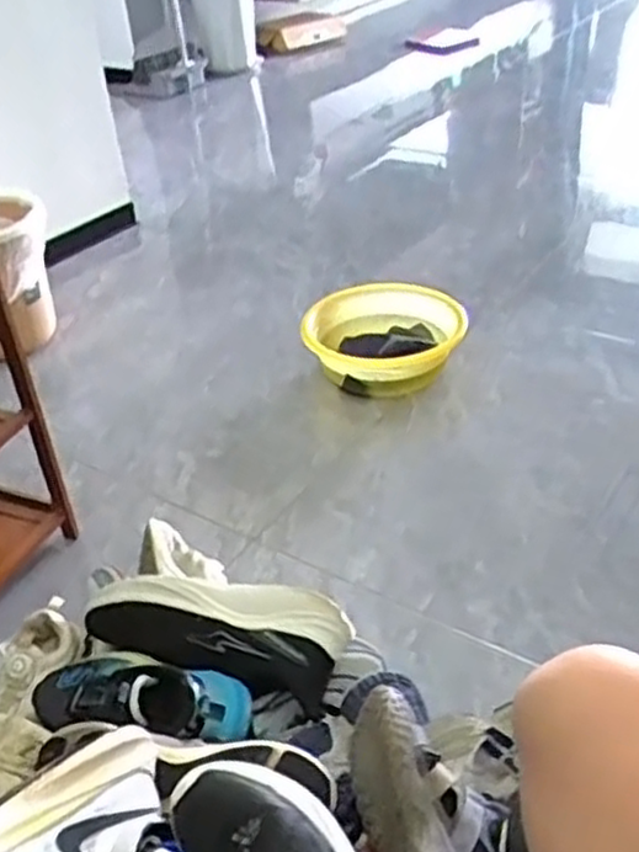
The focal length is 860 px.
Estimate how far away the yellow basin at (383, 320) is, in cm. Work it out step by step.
Opposite edges: (299, 330), (467, 330)
Physical size ~ 31.2 cm
Apparent size = 467 - 299 = 168 px
Distance = focal length * physical size / apparent size = 860 * 31.2 / 168 = 159.7 cm
